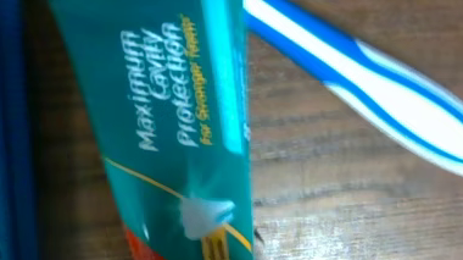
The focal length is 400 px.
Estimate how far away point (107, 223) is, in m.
0.091
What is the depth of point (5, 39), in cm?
7.3
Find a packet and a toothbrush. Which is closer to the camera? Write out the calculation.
Packet: pixel (149, 16), depth ≈ 6.4 cm
Toothbrush: pixel (414, 110), depth ≈ 9.3 cm
Depths: 6.4 < 9.3
Closer: packet
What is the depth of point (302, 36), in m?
0.083
